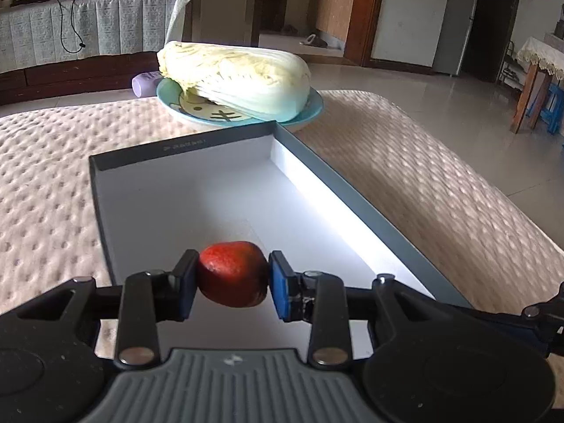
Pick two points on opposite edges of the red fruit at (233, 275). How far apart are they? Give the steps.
Real span ≈ 2.8 cm
Edge pixels: (233, 241), (233, 308)
Span in the image = 308 − 241 = 67 px
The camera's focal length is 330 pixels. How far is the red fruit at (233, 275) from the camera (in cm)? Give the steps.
Depth = focal length × real span / span in the image = 330 × 2.8 / 67 = 13.8 cm
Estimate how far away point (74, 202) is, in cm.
26.3
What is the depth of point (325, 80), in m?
2.092
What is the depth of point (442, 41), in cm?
250.1
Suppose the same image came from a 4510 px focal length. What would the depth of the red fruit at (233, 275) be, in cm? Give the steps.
Depth = focal length × real span / span in the image = 4510 × 2.8 / 67 = 188.5 cm
